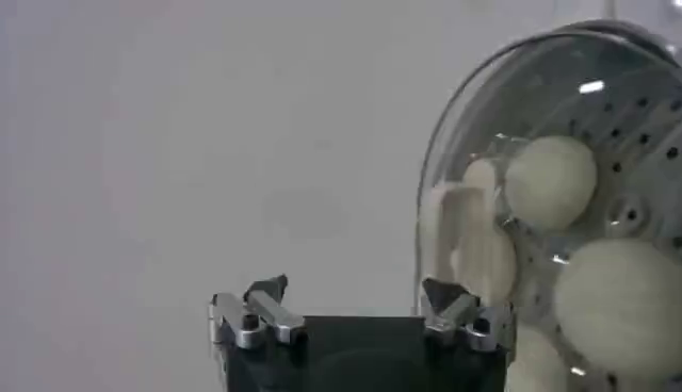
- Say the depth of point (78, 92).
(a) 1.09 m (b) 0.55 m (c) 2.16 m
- b
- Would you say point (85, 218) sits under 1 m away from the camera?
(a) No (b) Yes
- b
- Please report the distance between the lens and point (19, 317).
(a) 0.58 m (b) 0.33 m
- a
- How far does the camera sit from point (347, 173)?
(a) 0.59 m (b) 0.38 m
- a
